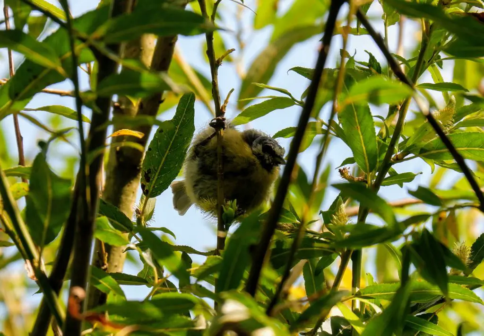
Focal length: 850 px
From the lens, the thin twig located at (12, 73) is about 0.659 m away.
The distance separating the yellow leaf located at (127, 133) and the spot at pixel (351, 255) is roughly 0.184 m.
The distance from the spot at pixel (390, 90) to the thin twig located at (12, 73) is 0.333 m.
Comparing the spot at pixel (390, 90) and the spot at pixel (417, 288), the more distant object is the spot at pixel (417, 288).
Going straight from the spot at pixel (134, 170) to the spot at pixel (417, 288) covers 0.366 m.
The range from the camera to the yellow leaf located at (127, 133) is 0.569 m.
